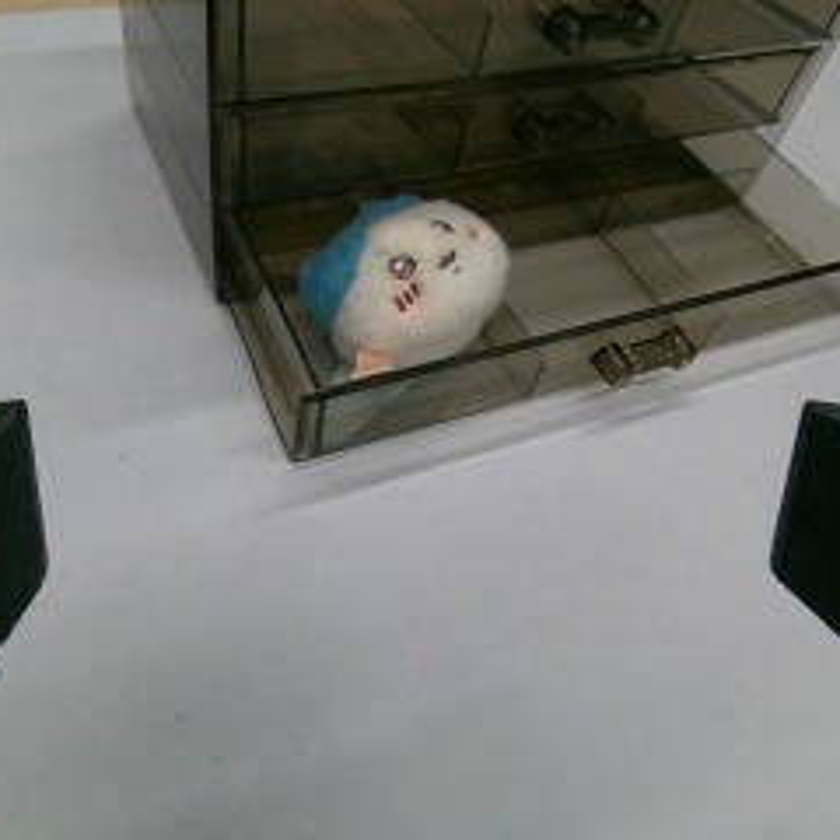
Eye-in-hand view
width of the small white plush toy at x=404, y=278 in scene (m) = 0.059
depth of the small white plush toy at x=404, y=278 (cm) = 21.5
